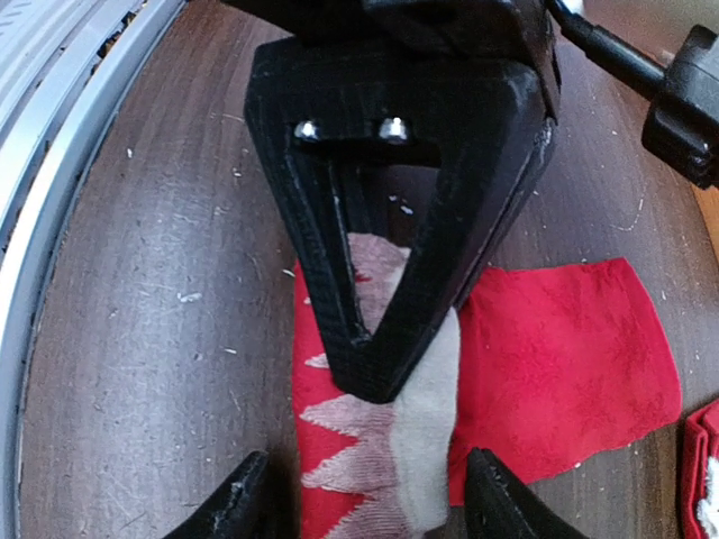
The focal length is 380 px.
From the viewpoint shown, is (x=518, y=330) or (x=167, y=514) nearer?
(x=167, y=514)

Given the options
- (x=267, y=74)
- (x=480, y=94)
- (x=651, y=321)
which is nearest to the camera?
(x=480, y=94)

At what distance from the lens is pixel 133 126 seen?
0.128m

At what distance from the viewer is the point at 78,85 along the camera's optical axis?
0.129 m

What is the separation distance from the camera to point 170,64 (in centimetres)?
14.4

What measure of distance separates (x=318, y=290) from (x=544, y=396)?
92 mm

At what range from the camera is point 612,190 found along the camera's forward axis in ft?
0.621

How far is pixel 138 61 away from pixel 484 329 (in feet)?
0.642

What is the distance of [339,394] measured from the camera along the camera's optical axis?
9.0 cm

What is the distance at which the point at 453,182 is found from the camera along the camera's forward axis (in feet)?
0.209

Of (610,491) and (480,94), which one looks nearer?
(480,94)

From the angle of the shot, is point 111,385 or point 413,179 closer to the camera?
point 111,385

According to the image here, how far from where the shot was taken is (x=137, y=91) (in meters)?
0.134

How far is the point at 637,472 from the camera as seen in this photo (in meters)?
0.125

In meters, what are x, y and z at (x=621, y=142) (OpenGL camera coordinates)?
(0.181, 0.088, -0.217)

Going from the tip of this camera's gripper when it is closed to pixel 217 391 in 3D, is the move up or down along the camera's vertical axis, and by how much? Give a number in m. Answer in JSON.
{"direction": "up", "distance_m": 0.018}

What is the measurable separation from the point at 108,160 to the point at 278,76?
90mm

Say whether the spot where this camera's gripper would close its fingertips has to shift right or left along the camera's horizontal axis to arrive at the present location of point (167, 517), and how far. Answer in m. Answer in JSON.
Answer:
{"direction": "left", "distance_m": 0.058}

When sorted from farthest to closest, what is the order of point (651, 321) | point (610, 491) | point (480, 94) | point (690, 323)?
point (690, 323)
point (651, 321)
point (610, 491)
point (480, 94)

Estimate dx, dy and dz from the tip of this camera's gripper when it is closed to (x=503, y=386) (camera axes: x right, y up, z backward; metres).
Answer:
(0.046, 0.014, -0.027)

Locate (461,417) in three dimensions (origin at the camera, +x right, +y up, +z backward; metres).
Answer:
(0.031, -0.048, -0.114)

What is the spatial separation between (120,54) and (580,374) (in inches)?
9.79

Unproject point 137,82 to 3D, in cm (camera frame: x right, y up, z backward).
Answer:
(-10.1, 8.2, -13.6)

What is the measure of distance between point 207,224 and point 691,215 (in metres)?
0.320

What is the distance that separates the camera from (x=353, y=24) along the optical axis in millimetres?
61

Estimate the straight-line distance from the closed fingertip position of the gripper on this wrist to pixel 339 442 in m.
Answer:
0.019
